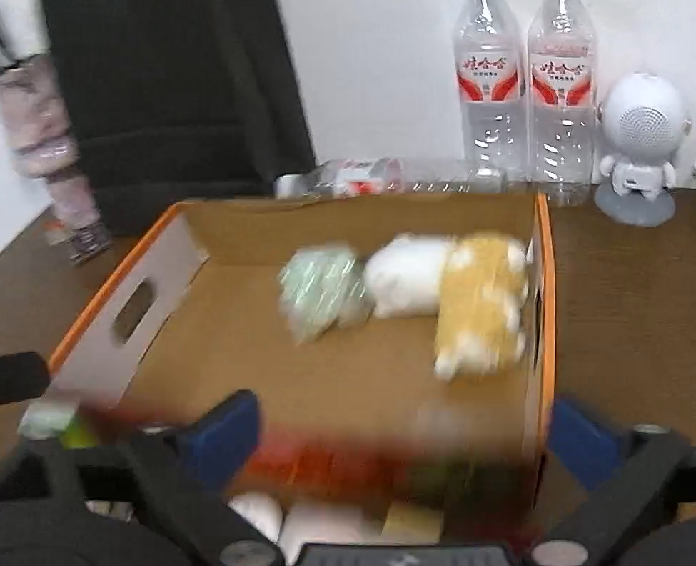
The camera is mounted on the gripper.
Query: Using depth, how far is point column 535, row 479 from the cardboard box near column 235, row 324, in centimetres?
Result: 27.8 centimetres.
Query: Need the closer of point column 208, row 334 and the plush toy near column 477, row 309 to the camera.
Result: The plush toy near column 477, row 309.
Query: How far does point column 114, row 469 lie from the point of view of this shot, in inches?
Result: 3.1 inches.
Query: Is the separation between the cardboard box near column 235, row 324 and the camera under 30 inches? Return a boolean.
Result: True
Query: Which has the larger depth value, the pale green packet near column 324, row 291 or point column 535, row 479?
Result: The pale green packet near column 324, row 291.
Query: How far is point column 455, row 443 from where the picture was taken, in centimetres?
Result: 30.2 centimetres.
